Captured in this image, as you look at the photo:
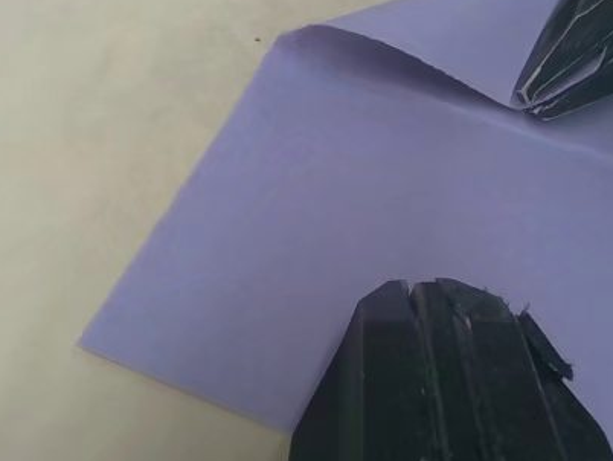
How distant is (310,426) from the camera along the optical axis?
0.070 meters

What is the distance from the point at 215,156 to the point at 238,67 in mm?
25

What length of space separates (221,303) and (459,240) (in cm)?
4.1

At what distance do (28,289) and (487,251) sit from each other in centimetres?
7.7

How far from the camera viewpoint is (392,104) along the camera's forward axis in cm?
11.4

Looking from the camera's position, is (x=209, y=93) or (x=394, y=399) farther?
(x=209, y=93)

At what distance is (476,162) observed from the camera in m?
0.108

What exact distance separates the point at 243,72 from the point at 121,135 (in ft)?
0.091

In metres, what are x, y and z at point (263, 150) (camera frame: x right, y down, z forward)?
(-0.008, -0.014, 0.111)

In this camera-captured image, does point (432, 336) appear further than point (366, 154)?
No

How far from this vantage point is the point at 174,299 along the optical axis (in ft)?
0.314

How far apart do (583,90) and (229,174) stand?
6.6cm

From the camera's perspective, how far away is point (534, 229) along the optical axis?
101 millimetres

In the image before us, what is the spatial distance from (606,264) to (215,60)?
3.49 inches

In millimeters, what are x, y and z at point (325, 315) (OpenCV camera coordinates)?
(3, 13, 93)

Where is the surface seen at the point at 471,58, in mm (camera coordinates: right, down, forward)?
(31, -33, 112)

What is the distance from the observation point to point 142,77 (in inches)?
5.13

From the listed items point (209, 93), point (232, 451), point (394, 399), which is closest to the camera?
point (394, 399)

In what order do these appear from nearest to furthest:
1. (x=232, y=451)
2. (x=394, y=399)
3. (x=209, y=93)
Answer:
(x=394, y=399) → (x=232, y=451) → (x=209, y=93)

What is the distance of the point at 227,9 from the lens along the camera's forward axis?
0.456ft

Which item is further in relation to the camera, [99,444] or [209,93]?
[209,93]

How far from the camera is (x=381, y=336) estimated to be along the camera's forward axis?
68 millimetres

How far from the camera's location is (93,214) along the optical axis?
11.3 cm
